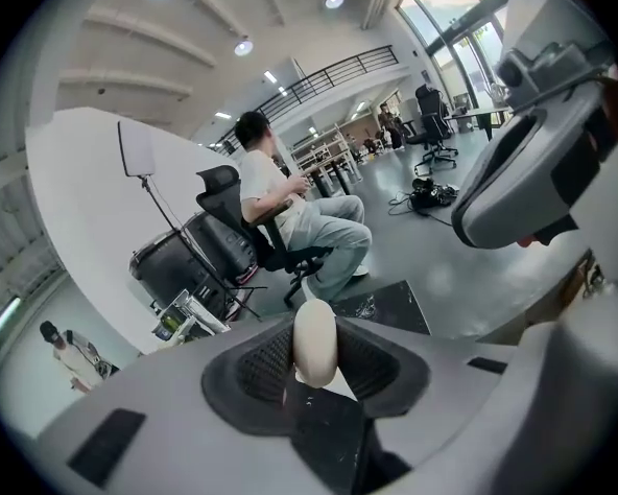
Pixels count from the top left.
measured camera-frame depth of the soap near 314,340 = 0.1 m.
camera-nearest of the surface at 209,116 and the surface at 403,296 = The surface at 403,296.
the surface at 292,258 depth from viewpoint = 0.9 m.
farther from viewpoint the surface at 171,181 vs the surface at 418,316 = The surface at 171,181.
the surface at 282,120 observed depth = 4.3 m.
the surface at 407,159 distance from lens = 2.9 m.
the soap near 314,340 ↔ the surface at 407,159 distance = 4.1 m.
